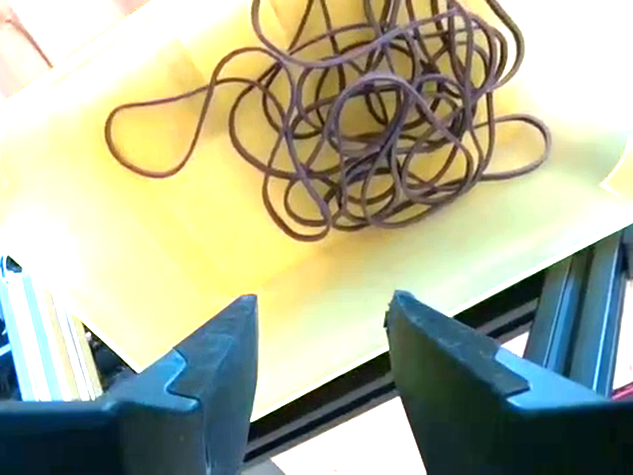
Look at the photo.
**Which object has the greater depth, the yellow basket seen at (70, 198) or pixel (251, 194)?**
Pixel (251, 194).

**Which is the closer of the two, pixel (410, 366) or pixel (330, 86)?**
Pixel (410, 366).

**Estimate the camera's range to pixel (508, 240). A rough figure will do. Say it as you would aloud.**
Six inches.

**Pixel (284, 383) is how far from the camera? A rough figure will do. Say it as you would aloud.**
Seven inches.

